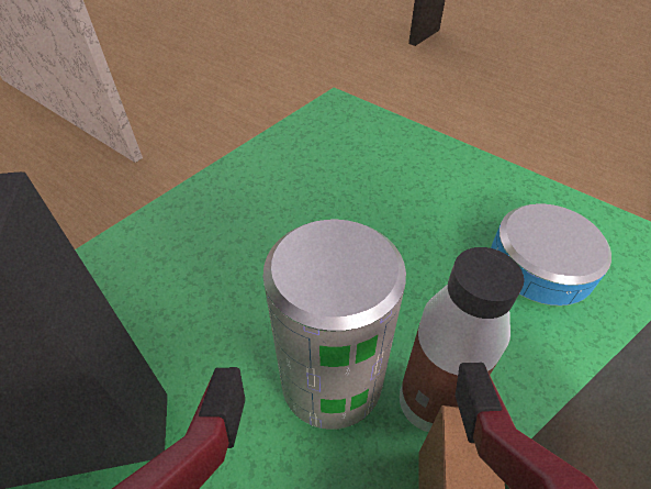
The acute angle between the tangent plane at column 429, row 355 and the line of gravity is 0°.
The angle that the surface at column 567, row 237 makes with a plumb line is 90°.
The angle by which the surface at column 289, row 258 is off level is 0°.
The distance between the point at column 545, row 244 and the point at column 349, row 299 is 21.1 cm.
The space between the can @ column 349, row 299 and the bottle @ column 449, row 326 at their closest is 1.2 cm.
